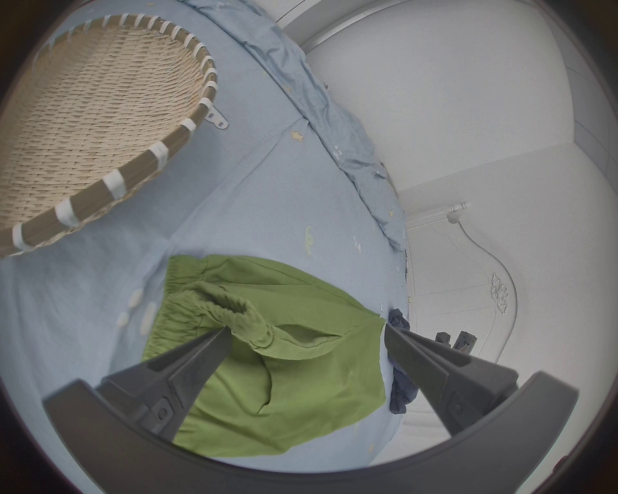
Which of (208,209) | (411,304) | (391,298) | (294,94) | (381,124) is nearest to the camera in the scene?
(208,209)

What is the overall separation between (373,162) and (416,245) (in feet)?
2.596

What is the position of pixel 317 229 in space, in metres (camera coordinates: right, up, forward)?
(0.016, 0.033, 0.306)

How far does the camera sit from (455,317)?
2.232 ft

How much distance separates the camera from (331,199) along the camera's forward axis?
15.02 inches

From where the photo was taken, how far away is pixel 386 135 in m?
1.184

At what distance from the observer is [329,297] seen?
269 mm

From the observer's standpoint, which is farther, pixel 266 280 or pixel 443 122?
pixel 443 122

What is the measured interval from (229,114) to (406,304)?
3.519 feet

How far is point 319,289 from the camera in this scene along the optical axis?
25.1cm

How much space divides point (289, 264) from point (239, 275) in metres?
0.087

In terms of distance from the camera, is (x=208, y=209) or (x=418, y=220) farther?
(x=418, y=220)

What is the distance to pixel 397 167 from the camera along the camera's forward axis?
1393 mm

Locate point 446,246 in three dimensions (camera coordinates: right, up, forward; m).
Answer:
(0.918, 0.003, 0.921)

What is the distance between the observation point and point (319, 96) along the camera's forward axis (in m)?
0.378

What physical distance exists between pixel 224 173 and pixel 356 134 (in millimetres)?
582

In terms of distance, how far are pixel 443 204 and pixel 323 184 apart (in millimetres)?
1376

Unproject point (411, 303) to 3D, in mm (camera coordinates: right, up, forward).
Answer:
(633, -348, 901)

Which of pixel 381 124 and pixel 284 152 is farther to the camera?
pixel 381 124

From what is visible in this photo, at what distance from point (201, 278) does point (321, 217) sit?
0.246m

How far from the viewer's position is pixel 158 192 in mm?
116

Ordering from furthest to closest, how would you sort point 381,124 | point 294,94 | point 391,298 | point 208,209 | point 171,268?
point 381,124 → point 391,298 → point 294,94 → point 208,209 → point 171,268

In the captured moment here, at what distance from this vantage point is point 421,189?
4.658 feet
